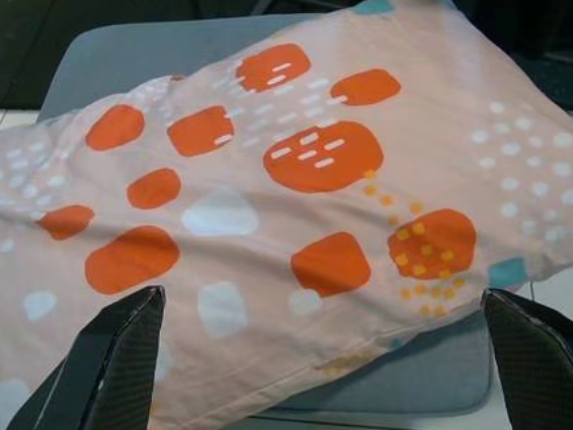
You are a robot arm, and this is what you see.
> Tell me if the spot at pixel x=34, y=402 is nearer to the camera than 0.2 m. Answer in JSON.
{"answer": true}
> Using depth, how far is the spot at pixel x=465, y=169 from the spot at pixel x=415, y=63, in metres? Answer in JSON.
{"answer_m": 0.11}
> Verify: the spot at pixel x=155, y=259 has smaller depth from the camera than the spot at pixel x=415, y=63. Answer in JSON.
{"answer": true}
